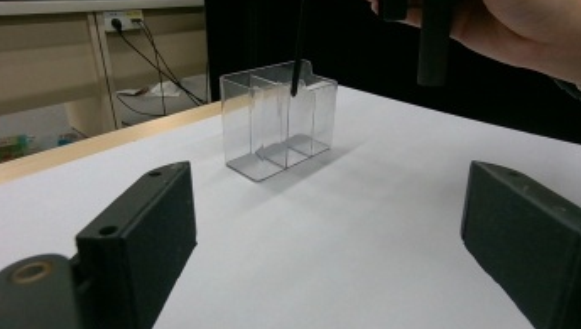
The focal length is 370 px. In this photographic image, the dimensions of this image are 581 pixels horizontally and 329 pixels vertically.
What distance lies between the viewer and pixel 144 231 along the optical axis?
71 millimetres

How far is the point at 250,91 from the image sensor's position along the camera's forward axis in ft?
1.136

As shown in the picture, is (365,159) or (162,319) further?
(365,159)

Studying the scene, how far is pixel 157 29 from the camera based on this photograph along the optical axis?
1.594 meters

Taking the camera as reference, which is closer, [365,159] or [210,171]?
[210,171]

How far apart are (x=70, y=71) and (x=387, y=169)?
1459 mm

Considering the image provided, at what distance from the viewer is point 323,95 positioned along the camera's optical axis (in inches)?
16.12

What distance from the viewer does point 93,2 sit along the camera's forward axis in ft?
4.320

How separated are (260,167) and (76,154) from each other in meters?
0.256

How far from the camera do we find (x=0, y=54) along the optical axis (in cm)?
128.4

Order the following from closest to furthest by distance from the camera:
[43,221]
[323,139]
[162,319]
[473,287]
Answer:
1. [162,319]
2. [473,287]
3. [43,221]
4. [323,139]

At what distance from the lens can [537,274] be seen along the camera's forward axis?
74 millimetres

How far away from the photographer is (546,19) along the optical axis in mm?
243

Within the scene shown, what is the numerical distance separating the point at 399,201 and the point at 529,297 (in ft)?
0.976

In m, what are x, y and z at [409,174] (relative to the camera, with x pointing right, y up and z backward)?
(0.137, -0.012, -0.419)

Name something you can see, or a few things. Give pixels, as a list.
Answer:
- clear divided box (279,124)

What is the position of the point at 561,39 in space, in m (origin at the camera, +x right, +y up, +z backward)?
(0.193, 0.089, -0.252)

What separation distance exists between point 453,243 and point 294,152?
0.188 metres
